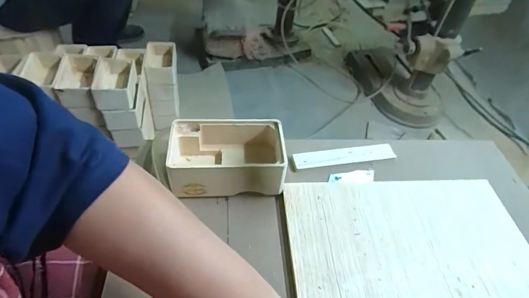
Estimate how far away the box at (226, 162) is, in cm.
38.2
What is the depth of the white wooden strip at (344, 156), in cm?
43.2
